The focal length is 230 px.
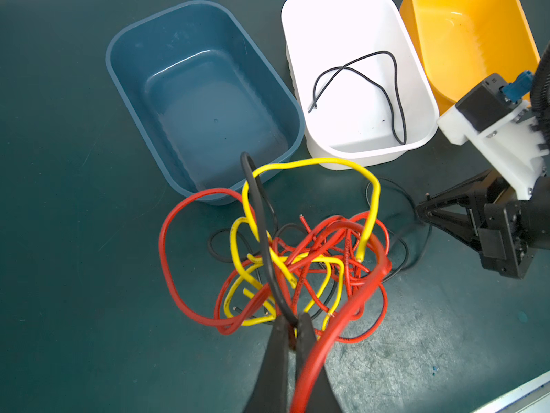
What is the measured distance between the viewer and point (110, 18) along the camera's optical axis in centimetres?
37.8

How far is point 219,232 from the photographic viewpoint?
0.965 feet

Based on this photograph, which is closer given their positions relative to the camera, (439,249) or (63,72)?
(439,249)

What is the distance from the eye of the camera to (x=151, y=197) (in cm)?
30.6

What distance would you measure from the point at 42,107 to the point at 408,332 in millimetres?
555

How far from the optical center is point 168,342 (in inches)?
10.48

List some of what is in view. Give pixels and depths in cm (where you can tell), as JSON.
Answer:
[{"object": "yellow tub", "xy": [469, 46], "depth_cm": 36.7}, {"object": "blue tub", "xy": [133, 71], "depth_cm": 31.3}, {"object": "green mat", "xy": [33, 250], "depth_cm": 29.0}, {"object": "black cable", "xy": [260, 221]}, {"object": "red strand", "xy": [337, 329]}]

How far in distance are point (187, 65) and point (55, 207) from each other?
0.25 metres

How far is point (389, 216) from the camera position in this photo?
0.30 metres

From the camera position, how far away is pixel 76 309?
27.4 centimetres

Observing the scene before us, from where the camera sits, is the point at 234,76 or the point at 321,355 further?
the point at 234,76

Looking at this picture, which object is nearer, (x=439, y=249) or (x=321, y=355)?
(x=321, y=355)

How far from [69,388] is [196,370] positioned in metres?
0.13

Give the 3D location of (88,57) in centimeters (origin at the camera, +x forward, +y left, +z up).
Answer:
(35.8, 28.1, 21.1)

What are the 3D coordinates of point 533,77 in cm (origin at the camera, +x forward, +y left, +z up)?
(13.9, -16.9, 7.9)

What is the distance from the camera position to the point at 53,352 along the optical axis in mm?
265

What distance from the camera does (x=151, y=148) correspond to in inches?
9.80

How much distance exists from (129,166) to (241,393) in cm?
28.9
